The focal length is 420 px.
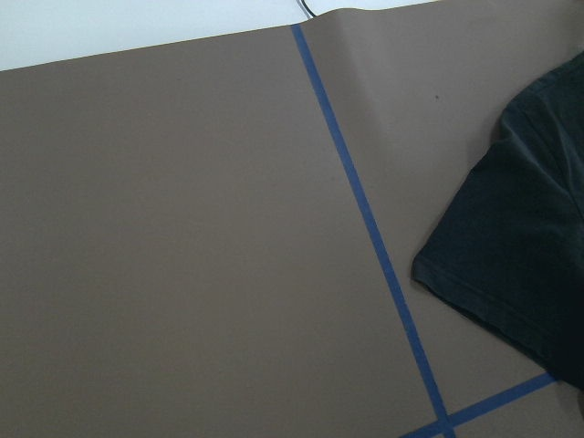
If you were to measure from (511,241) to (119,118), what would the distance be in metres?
0.377

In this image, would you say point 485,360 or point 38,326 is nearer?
point 38,326

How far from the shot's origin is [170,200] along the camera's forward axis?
36.2 centimetres

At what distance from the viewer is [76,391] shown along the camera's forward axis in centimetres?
30.8

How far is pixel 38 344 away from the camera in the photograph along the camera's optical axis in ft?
1.027

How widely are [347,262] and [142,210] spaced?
0.180 meters

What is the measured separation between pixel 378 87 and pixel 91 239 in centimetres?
30.5

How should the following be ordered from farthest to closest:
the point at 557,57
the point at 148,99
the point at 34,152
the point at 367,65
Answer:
the point at 557,57 > the point at 367,65 > the point at 148,99 > the point at 34,152

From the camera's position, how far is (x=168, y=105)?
1.275ft

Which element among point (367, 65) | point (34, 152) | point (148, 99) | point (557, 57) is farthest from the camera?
point (557, 57)

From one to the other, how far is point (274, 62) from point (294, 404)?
1.030 ft

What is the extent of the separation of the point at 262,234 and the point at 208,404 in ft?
0.459

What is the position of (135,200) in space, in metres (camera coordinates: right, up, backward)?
(-0.132, 0.018, -0.357)

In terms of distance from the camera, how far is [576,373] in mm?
368

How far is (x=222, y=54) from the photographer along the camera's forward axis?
414mm

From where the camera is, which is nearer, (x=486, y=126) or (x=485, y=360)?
(x=485, y=360)

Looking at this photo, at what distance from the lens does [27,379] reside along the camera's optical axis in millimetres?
305

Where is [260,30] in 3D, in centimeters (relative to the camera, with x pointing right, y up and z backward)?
(-3.2, 19.3, -43.0)

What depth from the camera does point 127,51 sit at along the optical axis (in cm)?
39.9

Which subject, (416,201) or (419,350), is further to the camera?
(416,201)

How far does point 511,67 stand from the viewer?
47.0 cm

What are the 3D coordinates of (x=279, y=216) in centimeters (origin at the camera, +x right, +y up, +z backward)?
(-1.1, 0.4, -37.4)

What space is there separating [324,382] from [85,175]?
0.261 meters
